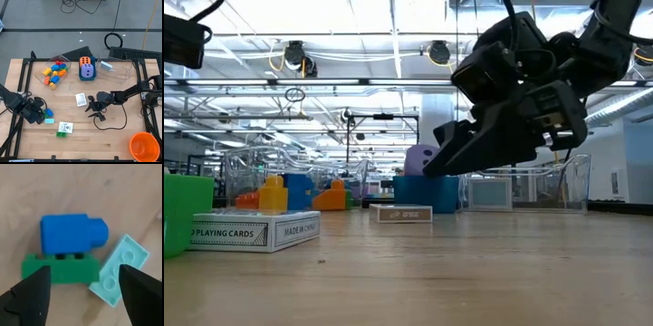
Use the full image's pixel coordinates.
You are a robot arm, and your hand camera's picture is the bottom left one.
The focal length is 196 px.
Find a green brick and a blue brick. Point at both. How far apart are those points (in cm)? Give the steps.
Green brick: pixel (60, 269), depth ≈ 15.7 cm
Blue brick: pixel (70, 234), depth ≈ 16.0 cm
Difference in the image plane ≈ 2.9 cm
Depth difference = 16.0 - 15.7 = 0.3 cm
Straight-line distance = √(difference in the image plane² + depth difference²) = √(2.9² + 0.3²) = 2.9 cm
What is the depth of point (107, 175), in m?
0.21
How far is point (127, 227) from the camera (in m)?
0.21
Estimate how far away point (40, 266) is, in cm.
15.4
